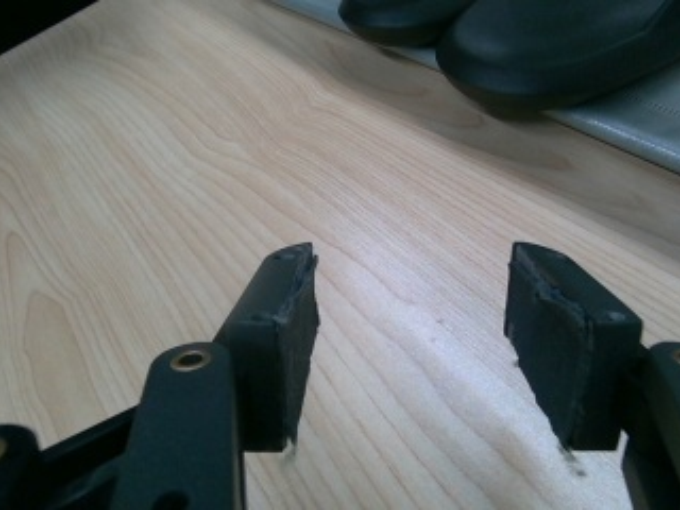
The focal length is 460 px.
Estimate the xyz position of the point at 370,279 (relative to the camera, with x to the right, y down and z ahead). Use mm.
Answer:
(13, 10, 192)

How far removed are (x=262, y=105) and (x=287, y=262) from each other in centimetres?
21.6

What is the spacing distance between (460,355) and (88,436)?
12.4cm

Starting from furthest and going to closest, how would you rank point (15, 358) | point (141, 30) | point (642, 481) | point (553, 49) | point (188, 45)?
point (141, 30) > point (188, 45) > point (15, 358) > point (553, 49) > point (642, 481)

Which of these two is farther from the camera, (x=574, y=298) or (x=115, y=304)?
(x=115, y=304)

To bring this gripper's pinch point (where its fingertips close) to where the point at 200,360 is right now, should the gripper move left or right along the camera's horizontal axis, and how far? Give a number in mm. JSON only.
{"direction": "left", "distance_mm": 39}

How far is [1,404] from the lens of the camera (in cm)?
21.0

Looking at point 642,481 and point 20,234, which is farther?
point 20,234

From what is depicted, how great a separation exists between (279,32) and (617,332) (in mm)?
327

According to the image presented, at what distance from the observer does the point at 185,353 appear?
2.86 inches

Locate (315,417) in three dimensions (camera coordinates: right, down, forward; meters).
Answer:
(-0.008, 0.058, 0.165)

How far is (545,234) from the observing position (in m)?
0.18

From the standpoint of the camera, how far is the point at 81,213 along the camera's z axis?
273 mm

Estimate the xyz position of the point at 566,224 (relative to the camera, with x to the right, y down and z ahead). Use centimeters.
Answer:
(9.2, -1.2, 18.0)

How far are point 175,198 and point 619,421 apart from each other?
0.24 metres

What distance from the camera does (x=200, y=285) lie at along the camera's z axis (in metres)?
0.22

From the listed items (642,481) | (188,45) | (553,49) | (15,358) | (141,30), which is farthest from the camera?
(141,30)

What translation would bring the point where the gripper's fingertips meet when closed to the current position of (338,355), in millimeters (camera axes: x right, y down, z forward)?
(-18, 32, 65)

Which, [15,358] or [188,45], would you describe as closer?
[15,358]

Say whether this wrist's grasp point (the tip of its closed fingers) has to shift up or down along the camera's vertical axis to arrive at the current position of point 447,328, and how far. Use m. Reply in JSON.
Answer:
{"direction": "down", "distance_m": 0.021}

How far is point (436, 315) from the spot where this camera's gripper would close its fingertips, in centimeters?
6.8

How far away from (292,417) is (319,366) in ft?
0.32

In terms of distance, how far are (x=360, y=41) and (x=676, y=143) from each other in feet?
0.65

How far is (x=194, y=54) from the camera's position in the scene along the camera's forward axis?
0.35m

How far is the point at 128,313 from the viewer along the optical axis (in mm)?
220

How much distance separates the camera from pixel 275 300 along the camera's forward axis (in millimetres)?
79

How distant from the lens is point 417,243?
0.20 m
